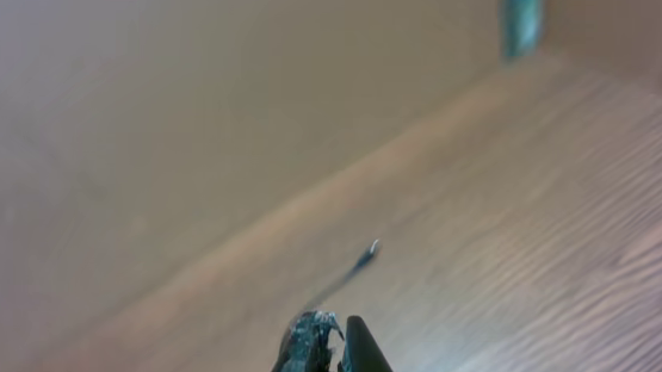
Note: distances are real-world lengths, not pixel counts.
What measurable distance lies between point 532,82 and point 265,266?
514mm

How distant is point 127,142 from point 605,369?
1.924 feet

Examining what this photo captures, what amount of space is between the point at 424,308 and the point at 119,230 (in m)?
0.442

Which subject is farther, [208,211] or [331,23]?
[208,211]

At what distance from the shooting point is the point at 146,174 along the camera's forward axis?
0.541 m

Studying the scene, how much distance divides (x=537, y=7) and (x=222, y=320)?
2.322 feet

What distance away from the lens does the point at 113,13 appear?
1.413 ft

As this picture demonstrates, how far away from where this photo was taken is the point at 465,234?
48.7 cm

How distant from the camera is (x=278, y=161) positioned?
2.013ft

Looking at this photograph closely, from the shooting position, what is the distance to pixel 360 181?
622mm

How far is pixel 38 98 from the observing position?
17.52 inches

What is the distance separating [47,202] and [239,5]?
1.161ft

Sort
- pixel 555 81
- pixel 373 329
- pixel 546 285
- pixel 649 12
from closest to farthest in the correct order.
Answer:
pixel 546 285, pixel 373 329, pixel 649 12, pixel 555 81

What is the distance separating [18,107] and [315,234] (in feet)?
1.289

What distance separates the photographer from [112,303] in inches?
24.97

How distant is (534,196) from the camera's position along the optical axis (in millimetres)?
484

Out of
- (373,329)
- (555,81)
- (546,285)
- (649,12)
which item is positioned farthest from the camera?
(555,81)

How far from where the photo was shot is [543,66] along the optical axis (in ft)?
2.073

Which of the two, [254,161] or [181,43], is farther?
[254,161]

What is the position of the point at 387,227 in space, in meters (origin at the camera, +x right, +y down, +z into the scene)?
(0.079, 0.058, 0.543)

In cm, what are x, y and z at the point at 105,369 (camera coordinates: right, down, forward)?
(-33.4, 27.1, 57.3)

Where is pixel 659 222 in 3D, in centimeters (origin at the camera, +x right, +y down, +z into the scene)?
(35.5, 3.9, 40.4)
